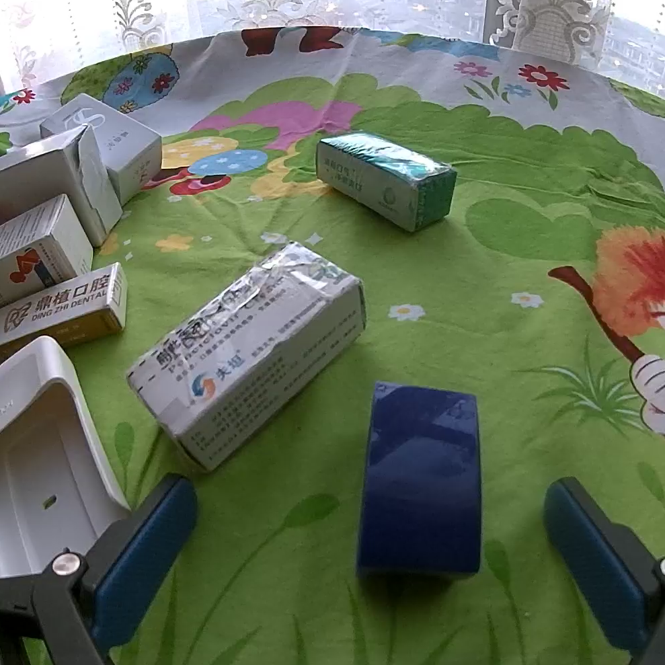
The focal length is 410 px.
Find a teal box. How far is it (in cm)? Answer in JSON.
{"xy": [392, 179], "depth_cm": 17.3}
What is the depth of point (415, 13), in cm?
30.2
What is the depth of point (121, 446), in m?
0.121
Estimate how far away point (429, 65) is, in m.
0.279
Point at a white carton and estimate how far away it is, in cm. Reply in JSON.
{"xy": [228, 368], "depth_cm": 10.9}
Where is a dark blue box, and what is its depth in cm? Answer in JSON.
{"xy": [422, 474], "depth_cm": 9.4}
